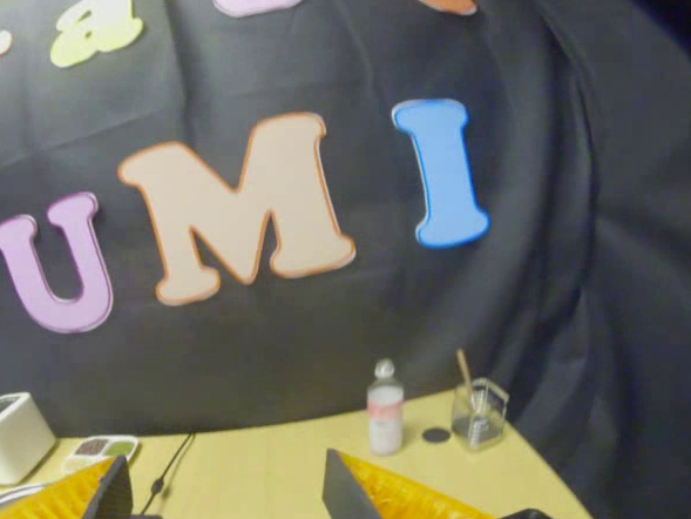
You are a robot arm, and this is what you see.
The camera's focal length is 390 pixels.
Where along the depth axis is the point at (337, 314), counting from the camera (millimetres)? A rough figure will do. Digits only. 733
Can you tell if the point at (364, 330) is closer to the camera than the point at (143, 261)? no
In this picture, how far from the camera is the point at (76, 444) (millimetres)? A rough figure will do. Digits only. 595
